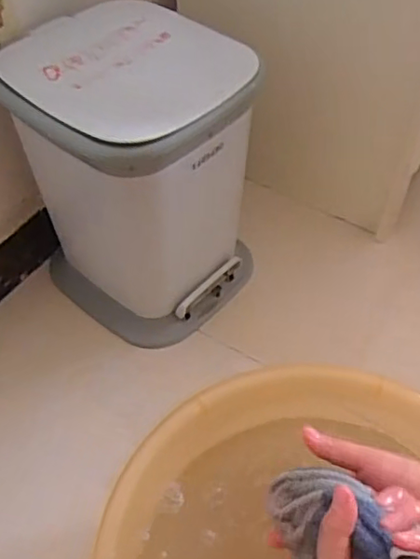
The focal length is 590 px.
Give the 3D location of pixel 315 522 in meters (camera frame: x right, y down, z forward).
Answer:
(0.074, 0.172, 0.410)

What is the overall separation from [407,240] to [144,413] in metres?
0.488

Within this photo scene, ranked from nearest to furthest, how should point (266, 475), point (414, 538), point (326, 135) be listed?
point (414, 538)
point (266, 475)
point (326, 135)

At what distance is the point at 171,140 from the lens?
542 millimetres

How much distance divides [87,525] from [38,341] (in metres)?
0.232

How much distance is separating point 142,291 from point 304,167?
332 mm

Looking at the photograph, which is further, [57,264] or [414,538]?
[57,264]

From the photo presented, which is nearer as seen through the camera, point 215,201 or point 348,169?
point 215,201

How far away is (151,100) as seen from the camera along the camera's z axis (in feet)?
1.859

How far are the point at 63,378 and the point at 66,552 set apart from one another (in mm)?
203

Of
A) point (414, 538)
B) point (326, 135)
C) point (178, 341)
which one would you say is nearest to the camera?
point (414, 538)

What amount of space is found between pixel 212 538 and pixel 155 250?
34.1 cm

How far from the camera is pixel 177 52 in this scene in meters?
0.620

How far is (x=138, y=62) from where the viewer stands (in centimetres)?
60.3

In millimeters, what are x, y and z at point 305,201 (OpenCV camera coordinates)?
(148, -119, 923)

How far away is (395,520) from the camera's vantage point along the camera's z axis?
36.7cm

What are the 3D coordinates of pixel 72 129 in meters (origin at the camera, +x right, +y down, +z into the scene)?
(-0.119, -0.130, 0.523)

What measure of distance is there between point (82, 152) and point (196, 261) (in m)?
0.262

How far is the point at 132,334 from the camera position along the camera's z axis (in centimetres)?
75.9

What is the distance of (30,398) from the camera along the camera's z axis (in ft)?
2.375

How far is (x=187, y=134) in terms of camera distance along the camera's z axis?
0.555 meters

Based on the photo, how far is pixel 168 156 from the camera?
552mm

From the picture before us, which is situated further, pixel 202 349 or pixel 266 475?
pixel 202 349
